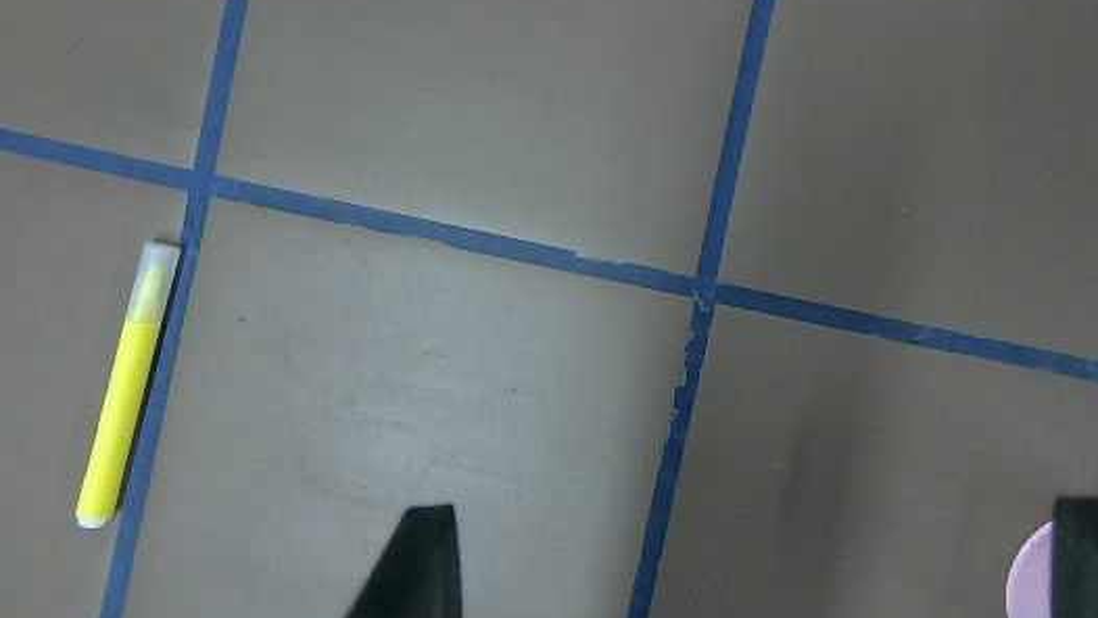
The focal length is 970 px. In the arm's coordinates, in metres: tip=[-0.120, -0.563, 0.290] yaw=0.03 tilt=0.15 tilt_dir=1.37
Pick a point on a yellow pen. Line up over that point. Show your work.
Yellow pen: at (128, 385)
Where the gripper would land: (684, 317)
Offset right in the picture ≈ -0.255 m
Offset up in the picture ≈ -0.023 m
Picture right, in the arm's axes = (cos(yaw), sin(yaw)) = (cos(0.03), sin(0.03)) = (1.000, 0.030)
Picture up, in the arm's axes = (-sin(yaw), cos(yaw)) = (-0.030, 1.000)
Move = offset right × picture right + offset up × picture up = -0.255 × (1.000, 0.030) + (-0.023) × (-0.030, 1.000) = (-0.254, -0.031) m
Goal = tip + move = (-0.120, -0.563) + (-0.254, -0.031) = (-0.374, -0.594) m
Length of the move = √((-0.254)² + (-0.031)²) = 0.256 m
Already lined up (within 0.02 m)? 0.256 ≥ 0.02, so no
